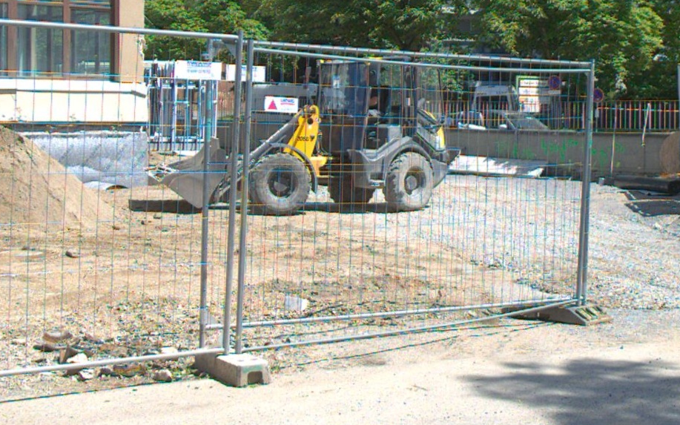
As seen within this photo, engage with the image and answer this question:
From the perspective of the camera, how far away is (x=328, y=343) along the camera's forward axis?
8464 mm

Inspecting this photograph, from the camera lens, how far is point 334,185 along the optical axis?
20.5m

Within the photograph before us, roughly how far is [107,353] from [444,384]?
2301 millimetres

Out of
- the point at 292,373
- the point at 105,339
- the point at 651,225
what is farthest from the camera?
the point at 651,225

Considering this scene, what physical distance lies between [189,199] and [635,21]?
4015cm

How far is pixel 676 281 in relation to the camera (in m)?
12.2

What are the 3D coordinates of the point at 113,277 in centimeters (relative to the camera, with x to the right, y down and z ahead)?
(-212, 57, 1130)

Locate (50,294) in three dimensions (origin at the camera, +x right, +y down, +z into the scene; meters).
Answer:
(-2.47, 0.66, 10.27)

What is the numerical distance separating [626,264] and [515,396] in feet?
23.1

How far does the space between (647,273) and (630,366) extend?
5.33m

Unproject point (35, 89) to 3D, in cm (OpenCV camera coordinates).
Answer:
(-687, -264, 2693)

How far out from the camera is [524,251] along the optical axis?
14.7 metres

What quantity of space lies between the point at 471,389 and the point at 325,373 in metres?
0.88

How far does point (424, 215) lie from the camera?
18932 mm

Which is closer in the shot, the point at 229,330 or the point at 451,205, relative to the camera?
the point at 229,330

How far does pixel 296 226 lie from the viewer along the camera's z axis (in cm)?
1662

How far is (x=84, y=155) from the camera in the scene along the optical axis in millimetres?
27801

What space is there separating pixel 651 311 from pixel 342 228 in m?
7.25

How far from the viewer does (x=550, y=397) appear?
22.8 ft

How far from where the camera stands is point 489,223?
709 inches

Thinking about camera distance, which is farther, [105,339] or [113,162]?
[113,162]

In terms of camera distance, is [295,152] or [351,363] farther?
[295,152]

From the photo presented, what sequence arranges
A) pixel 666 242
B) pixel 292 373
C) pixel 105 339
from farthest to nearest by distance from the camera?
pixel 666 242
pixel 105 339
pixel 292 373
